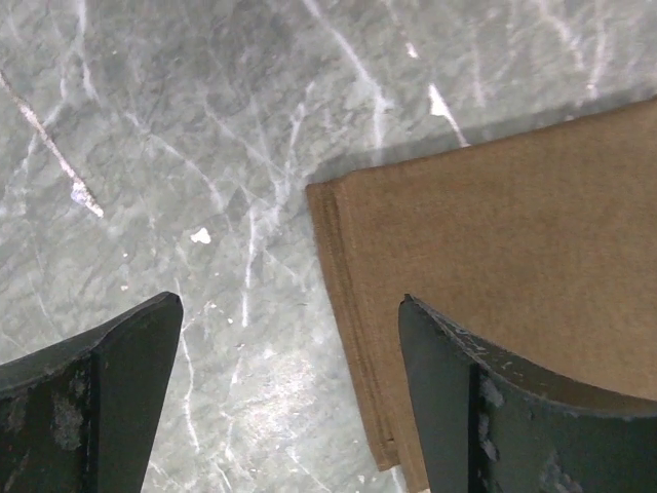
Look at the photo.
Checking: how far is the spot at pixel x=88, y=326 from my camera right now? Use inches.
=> 12
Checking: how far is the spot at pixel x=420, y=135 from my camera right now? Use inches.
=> 12
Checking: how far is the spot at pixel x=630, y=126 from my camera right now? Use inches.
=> 12
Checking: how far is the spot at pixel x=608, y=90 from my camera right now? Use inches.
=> 12
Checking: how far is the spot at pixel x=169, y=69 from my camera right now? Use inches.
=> 11
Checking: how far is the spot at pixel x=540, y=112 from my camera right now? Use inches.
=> 12
